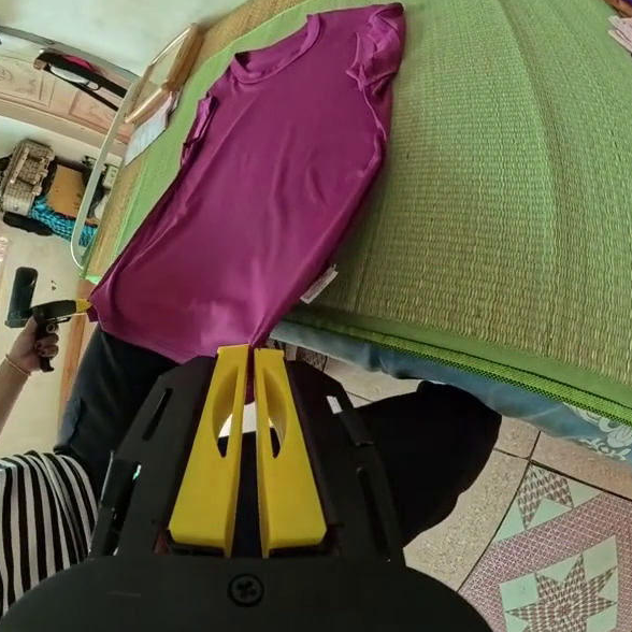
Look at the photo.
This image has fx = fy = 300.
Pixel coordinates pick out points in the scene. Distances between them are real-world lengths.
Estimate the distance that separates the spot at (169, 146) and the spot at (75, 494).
Around 76.0 centimetres
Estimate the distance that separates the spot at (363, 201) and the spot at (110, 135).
Around 106.8 centimetres
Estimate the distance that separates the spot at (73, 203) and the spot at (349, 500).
Around 250.3 centimetres
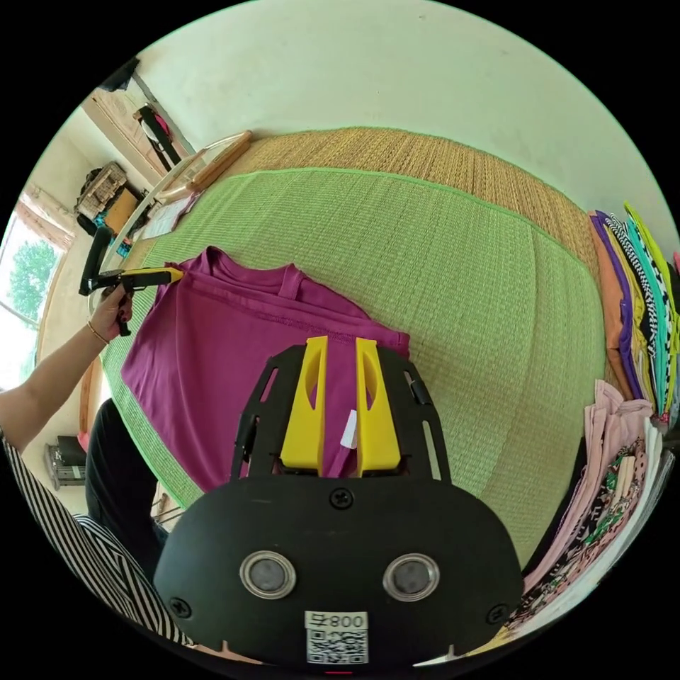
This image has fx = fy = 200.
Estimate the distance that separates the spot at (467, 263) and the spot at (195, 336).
Around 39.7 centimetres
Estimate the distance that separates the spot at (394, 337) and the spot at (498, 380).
Around 12.8 centimetres
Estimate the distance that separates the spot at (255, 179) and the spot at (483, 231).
Around 48.5 centimetres
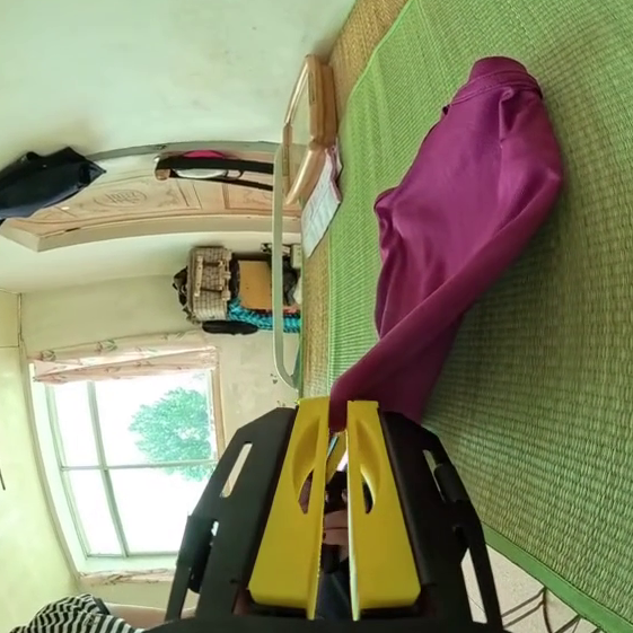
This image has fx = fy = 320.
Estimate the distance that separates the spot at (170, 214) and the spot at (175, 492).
Around 250.6 centimetres
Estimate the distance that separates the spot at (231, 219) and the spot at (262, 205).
Around 24.9 centimetres
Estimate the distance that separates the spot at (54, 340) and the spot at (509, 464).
Around 335.1 centimetres
